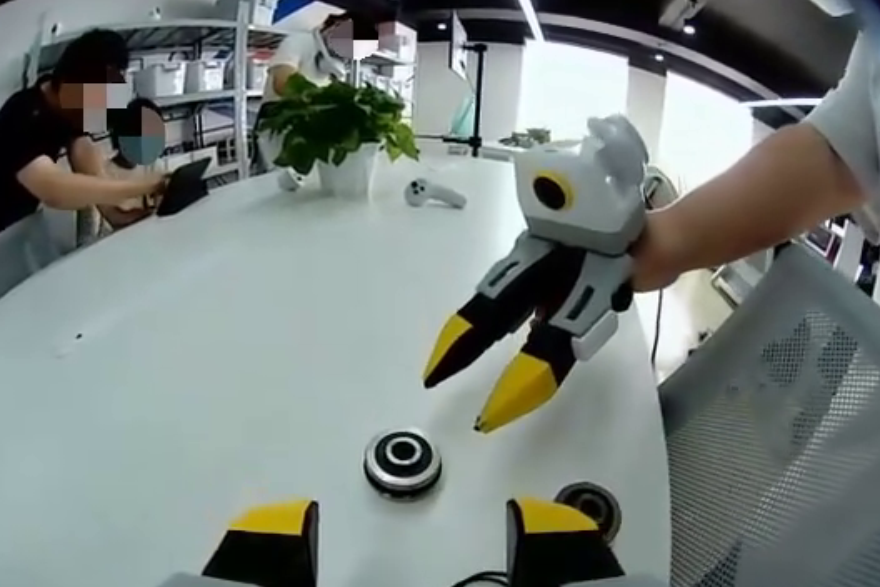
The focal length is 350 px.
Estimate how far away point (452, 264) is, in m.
0.443
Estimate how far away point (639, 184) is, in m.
0.163
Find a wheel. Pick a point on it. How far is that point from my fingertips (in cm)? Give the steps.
Where the fingertips would meet: pixel (438, 510), depth ≈ 11.6 cm
Wheel: pixel (400, 464), depth ≈ 17.7 cm
Forward = object depth − fingertip depth = 17.7 − 11.6 = 6.1 cm
Right of the fingertips ≈ -1.8 cm
Down from the fingertips ≈ 0.4 cm
Distance = √(forward² + right² + down²) = √(6.1² + (-1.8)² + 0.4²) = 6.4 cm
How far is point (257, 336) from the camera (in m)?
0.298
